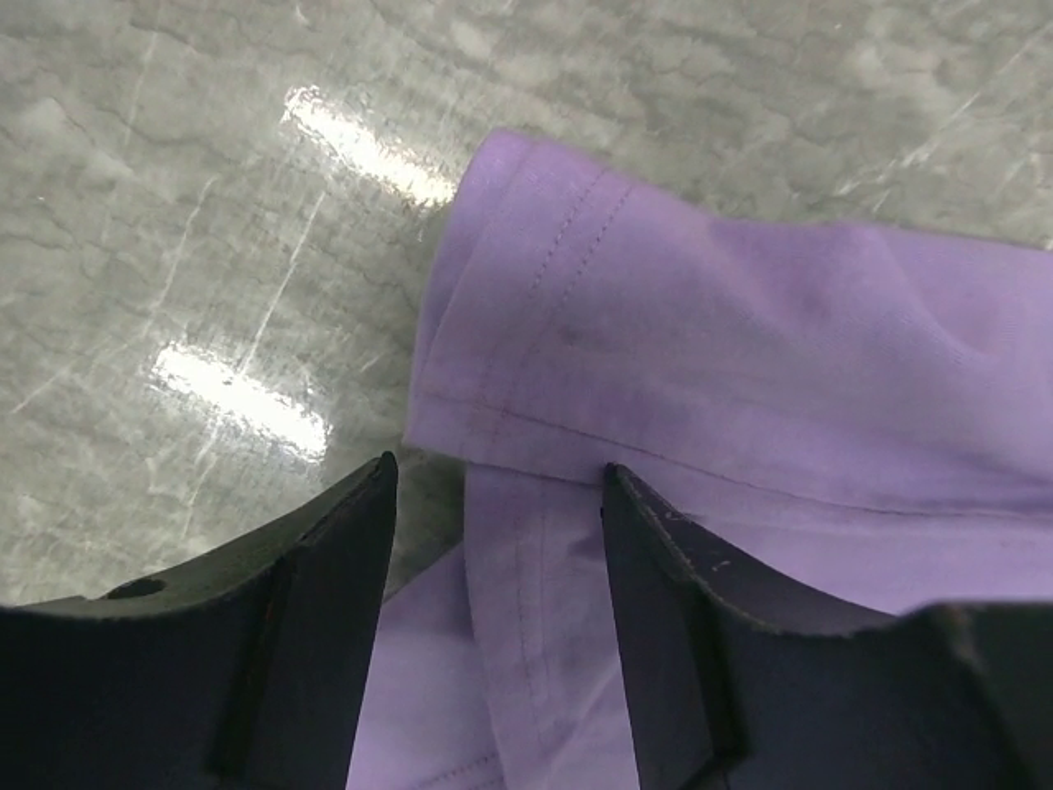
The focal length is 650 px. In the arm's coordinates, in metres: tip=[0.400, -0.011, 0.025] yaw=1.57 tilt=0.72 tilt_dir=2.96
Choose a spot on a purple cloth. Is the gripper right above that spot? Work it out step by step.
Purple cloth: at (831, 390)
Spot straight below the gripper: (495, 466)
Error right in the picture: about 0.081 m
Error up in the picture: about 0.019 m
Picture right, in the arm's axes = (cos(yaw), sin(yaw)) = (cos(1.57), sin(1.57)) = (0.001, 1.000)
Picture up, in the arm's axes = (-sin(yaw), cos(yaw)) = (-1.000, 0.001)
Move = error right * picture right + error up * picture up = 0.081 * (0.001, 1.000) + 0.019 * (-1.000, 0.001) = (-0.019, 0.081) m
Goal = tip + move = (0.400, -0.011) + (-0.019, 0.081) = (0.381, 0.070) m
Distance to move = sqrt((-0.019)^2 + 0.081^2) = 0.083 m
Lined up (within 0.02 m)? 0.083 >= 0.02, so no
